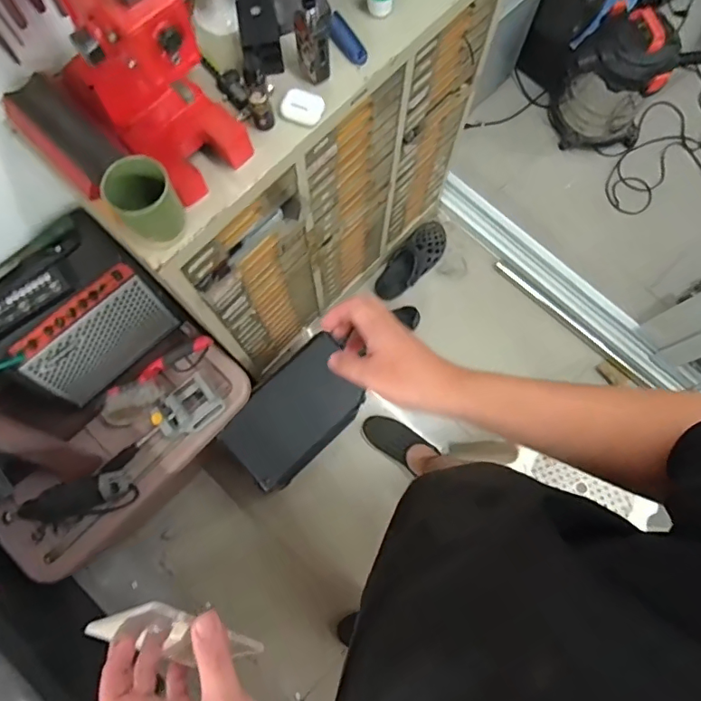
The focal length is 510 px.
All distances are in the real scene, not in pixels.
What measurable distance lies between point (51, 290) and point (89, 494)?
1.577ft

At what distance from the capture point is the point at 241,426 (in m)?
1.16

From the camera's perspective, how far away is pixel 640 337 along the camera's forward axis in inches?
58.82

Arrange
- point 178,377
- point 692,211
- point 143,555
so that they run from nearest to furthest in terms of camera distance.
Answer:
point 178,377 < point 143,555 < point 692,211

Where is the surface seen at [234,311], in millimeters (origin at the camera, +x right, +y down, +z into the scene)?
(-229, -76, 1009)

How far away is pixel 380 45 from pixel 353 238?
19.57 inches

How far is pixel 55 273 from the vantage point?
0.91 m

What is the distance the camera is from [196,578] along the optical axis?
1451mm

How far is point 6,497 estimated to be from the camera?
1.07 m

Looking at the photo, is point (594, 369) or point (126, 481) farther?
point (594, 369)

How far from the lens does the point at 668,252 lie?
172.8 cm

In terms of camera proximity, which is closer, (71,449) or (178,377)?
(71,449)

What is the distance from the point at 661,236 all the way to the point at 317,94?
150.0 centimetres

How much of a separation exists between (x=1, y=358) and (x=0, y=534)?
1.440ft

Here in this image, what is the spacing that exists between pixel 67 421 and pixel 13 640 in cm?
49.8

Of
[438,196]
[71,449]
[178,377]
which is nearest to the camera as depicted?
[71,449]

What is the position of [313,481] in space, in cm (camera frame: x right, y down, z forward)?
(-10.6, 37.7, 145.5)

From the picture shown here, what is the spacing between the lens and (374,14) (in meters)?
0.79

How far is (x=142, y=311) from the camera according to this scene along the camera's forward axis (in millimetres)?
1054

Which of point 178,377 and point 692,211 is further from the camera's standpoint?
point 692,211

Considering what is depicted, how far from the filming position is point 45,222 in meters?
0.93

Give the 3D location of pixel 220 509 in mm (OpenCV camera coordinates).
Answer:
(-380, 465, 1481)

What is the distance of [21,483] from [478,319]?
126.9 centimetres
